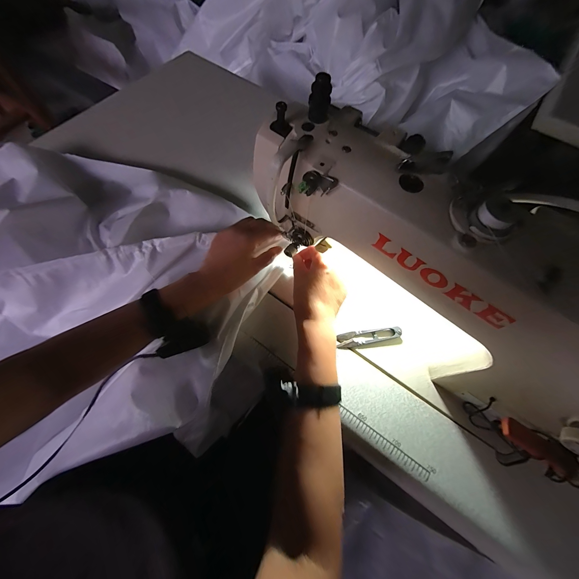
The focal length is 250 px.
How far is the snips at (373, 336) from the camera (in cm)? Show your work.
Edges: (337, 343), (401, 332)
True size ≈ 9.8 cm
Size in pixels = sqrt((401 - 337)^2 + (343 - 332)^2) = 65 px
Distance = focal length * true size / size in pixels = 250 * 9.8 / 65 = 37.7 cm
